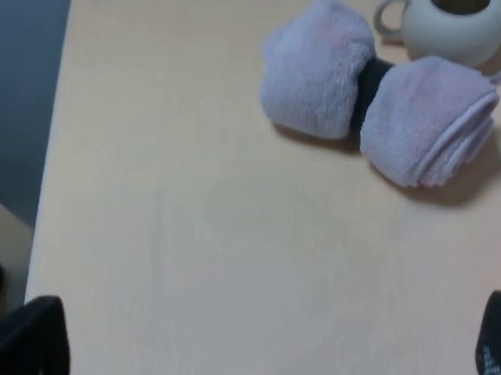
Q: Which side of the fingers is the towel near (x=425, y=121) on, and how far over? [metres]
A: right 0.116m
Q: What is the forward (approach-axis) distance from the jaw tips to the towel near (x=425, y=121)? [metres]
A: 0.248m
